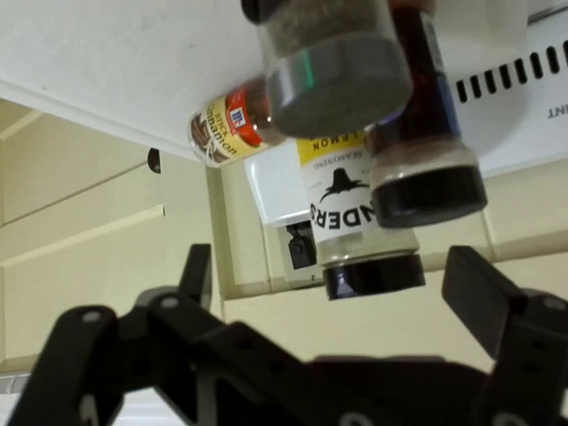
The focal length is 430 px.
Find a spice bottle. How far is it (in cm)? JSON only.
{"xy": [232, 132], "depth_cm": 28.4}
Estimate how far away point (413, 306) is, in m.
0.438
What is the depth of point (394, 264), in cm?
26.8
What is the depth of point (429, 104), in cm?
20.2
